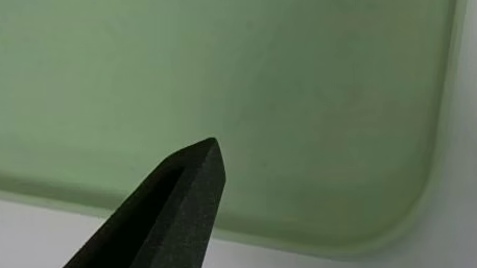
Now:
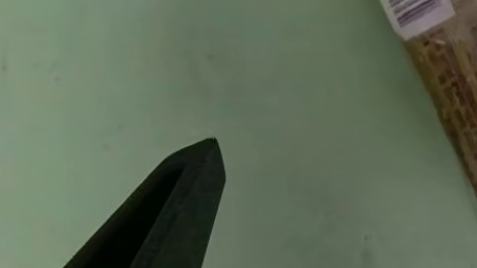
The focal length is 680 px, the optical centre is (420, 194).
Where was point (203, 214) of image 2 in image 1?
on the gripper
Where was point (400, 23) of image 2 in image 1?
out of view
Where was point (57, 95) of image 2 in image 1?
out of view
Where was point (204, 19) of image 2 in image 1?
out of view
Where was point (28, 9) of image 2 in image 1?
out of view
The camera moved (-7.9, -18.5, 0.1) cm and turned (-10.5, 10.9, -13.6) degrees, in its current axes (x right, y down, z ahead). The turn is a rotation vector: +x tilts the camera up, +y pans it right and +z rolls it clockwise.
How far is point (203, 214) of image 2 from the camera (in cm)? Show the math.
Same point in image 1: it moves with the camera, so can't triangulate
Estimated depth ≈ 11.0 cm
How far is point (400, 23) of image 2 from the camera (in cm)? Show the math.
Same point in image 1: out of view, so can't triangulate
Estimated depth ≈ 16.2 cm
